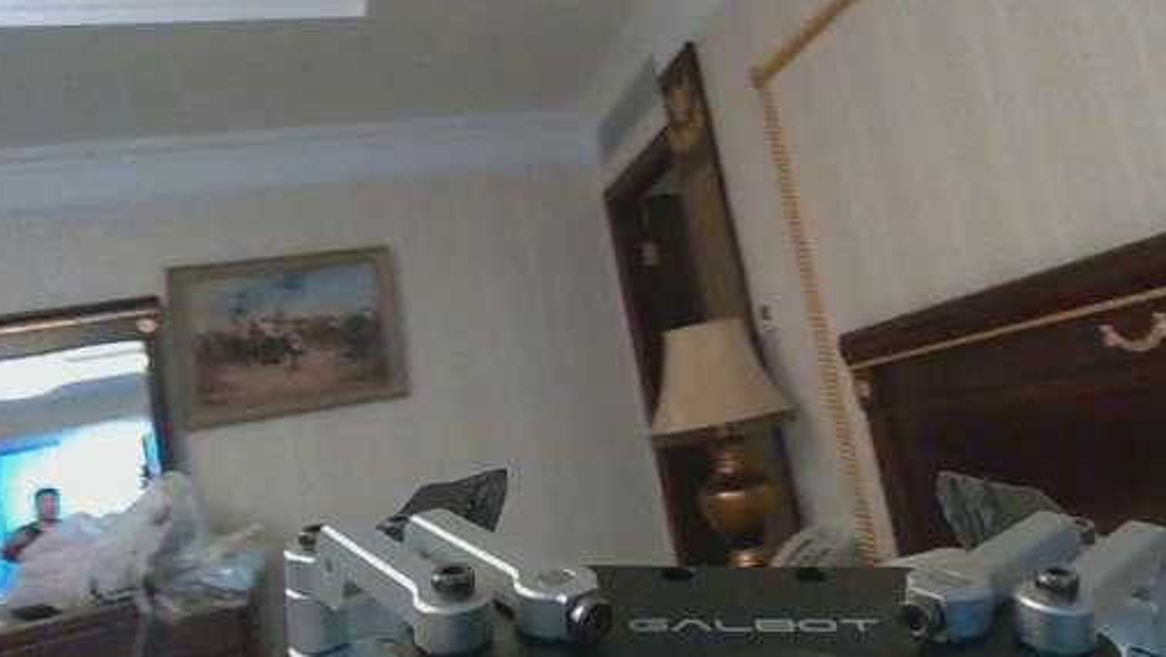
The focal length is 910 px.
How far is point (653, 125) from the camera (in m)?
3.409
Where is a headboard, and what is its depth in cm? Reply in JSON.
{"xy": [1151, 416], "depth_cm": 149.9}
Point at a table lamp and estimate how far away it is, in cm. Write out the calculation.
Position in the image: (717, 416)
Edges: (669, 332), (775, 510)
Size in pixels = √((775 - 669)² + (510 - 332)²) = 207 px
Real size ≈ 59.7 cm
Distance = focal length × real size / size in pixels = 910 × 59.7 / 207 = 262.4 cm
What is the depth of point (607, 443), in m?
3.829
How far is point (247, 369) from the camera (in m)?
3.394
